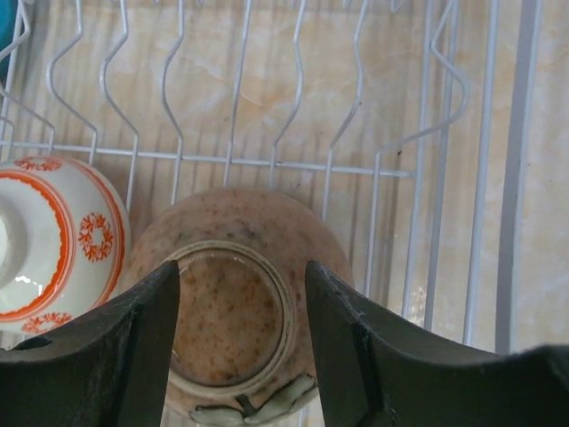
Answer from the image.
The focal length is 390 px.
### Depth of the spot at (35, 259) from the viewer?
about 182 millimetres

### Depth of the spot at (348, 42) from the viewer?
about 261 millimetres

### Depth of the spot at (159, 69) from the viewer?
about 268 millimetres

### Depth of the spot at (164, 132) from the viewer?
about 264 millimetres

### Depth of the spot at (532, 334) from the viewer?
about 240 millimetres

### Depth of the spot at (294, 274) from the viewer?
about 162 millimetres

